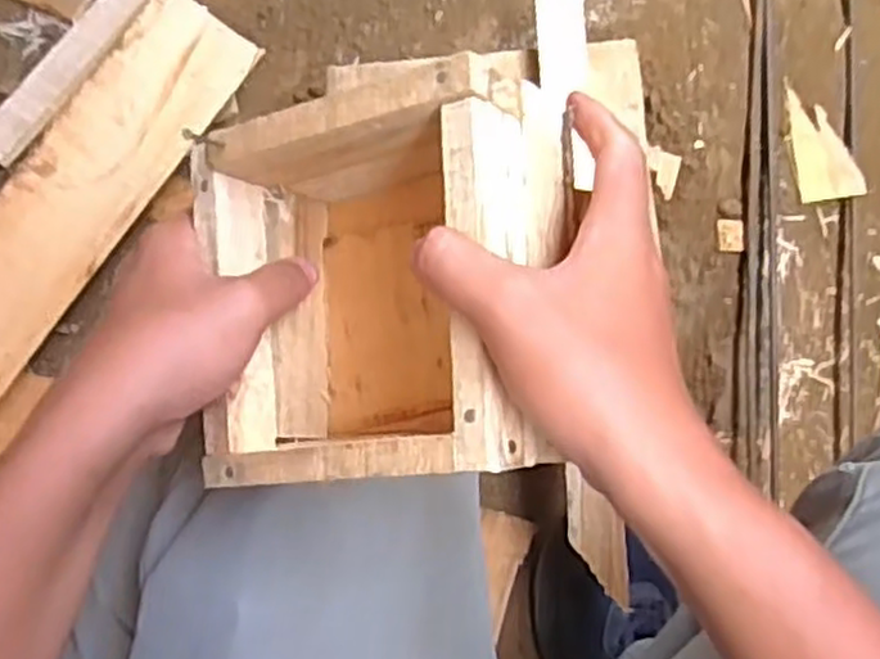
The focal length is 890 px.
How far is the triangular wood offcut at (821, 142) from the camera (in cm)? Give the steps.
Edges: (785, 85), (809, 205)
Real span ≈ 11.1 cm
Apparent span = √((809 - 785)² + (205 - 85)²) = 122 px
Distance from the camera = focal length · real span / apparent span = 890 · 11.1 / 122 = 81.0 cm
